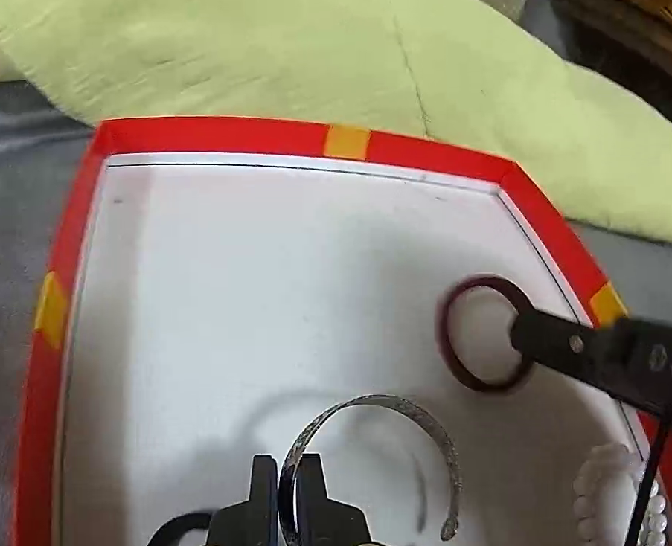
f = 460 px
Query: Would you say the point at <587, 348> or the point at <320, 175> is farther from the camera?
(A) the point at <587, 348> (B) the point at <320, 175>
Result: (B)
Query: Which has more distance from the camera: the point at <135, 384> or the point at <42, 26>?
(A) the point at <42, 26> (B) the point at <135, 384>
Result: (A)
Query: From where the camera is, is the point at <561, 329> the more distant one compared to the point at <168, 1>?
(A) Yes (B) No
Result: (B)
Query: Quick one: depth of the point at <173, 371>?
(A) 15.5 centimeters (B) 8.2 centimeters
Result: (A)
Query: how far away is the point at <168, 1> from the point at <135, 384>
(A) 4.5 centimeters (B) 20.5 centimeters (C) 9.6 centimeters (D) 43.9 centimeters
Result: (B)
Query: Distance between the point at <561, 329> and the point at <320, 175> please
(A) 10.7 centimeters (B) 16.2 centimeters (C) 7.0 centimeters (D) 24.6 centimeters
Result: (B)
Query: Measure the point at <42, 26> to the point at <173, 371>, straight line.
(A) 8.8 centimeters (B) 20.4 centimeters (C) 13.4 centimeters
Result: (B)
